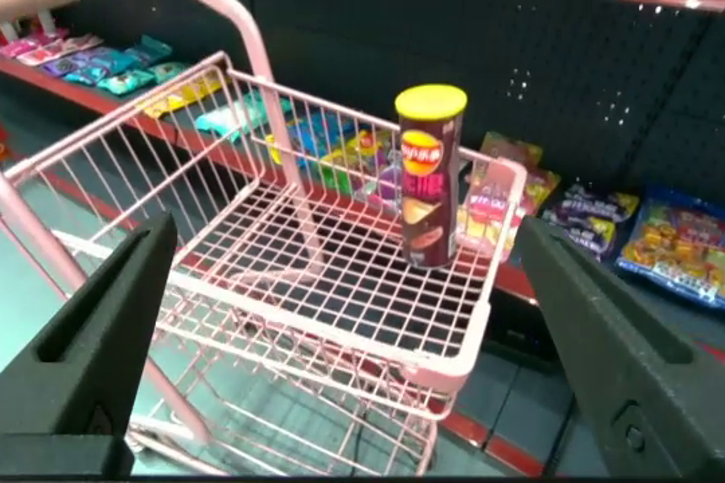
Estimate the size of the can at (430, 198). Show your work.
Real size ≈ 20.9 cm
Endpoints: (430, 85), (430, 267)
Size in pixels = 267 - 85 = 182 px
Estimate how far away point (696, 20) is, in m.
0.60
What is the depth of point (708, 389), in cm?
6.9
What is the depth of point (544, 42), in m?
0.72
